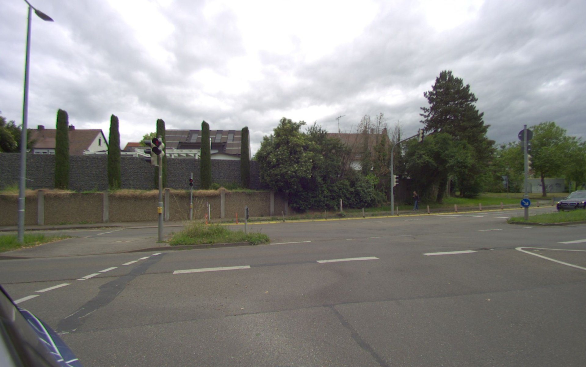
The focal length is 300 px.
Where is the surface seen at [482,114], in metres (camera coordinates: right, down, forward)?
(21.08, -7.15, 33.05)

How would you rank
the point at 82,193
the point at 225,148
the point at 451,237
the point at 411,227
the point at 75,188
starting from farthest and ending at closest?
the point at 225,148 > the point at 75,188 > the point at 82,193 > the point at 411,227 > the point at 451,237

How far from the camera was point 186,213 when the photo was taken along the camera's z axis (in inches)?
906

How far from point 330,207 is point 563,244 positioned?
759 inches

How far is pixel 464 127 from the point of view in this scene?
1283 inches

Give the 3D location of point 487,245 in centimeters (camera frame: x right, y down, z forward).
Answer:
(570, 174, 871)

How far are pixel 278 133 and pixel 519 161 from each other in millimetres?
51330

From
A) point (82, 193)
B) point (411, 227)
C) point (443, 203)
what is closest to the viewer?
point (411, 227)

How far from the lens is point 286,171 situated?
23952 millimetres

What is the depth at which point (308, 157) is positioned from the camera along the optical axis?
78.5 ft

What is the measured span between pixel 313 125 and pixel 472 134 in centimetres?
1861

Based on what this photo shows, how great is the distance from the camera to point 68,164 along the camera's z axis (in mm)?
23120

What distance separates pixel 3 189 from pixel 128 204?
9957 millimetres

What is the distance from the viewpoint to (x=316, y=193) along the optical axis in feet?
85.3

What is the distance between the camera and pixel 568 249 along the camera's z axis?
7471mm

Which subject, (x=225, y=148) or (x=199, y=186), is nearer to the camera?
(x=199, y=186)

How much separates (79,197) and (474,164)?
36.8 meters

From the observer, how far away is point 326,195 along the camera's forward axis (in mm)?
26745

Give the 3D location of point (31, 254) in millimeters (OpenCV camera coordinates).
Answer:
(-7222, 1973, 8563)

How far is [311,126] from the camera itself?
88.1 feet

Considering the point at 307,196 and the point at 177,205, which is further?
the point at 307,196

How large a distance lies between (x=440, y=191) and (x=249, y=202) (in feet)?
78.2

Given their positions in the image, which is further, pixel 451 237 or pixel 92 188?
pixel 92 188
